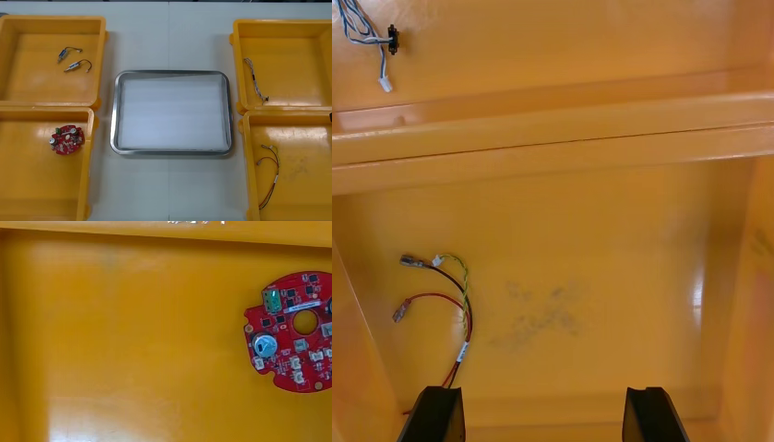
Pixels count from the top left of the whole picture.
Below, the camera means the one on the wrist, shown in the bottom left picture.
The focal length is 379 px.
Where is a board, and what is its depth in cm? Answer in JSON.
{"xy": [306, 331], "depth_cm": 28.4}
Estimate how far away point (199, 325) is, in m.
0.289
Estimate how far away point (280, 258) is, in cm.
27.4
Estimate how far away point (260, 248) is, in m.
0.271
